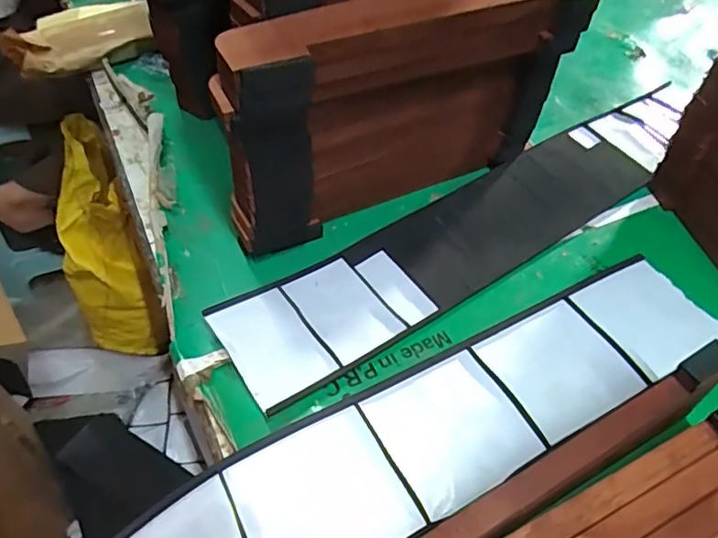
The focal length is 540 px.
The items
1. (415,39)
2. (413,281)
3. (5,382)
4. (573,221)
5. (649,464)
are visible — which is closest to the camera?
(649,464)

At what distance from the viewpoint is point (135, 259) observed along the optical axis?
1013mm

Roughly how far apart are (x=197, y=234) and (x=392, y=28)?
0.802 ft

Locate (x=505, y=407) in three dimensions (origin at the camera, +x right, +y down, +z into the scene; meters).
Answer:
(0.102, 0.097, 0.379)

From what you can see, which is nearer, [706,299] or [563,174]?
[706,299]

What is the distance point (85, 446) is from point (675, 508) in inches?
35.07

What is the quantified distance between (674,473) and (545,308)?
0.166 metres

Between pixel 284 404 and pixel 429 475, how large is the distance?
0.106m

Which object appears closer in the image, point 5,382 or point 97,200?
point 97,200

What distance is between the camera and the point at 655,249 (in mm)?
494

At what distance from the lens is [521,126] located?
525 mm

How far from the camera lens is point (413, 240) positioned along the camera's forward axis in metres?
0.472

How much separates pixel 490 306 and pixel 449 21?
218 millimetres

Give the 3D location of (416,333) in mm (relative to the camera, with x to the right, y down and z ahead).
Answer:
(44, 50, 419)

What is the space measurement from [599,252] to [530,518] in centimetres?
27.8

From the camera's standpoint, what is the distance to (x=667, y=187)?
0.521m

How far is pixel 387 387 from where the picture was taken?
0.388 m

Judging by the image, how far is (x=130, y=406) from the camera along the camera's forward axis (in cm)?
106.2

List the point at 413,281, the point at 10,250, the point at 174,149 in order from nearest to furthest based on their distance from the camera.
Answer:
the point at 413,281
the point at 174,149
the point at 10,250

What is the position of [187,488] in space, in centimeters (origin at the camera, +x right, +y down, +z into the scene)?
(-10.7, 13.7, 34.0)

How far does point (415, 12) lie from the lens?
387 mm

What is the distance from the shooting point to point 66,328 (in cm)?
119.4

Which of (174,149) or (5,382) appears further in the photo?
(5,382)
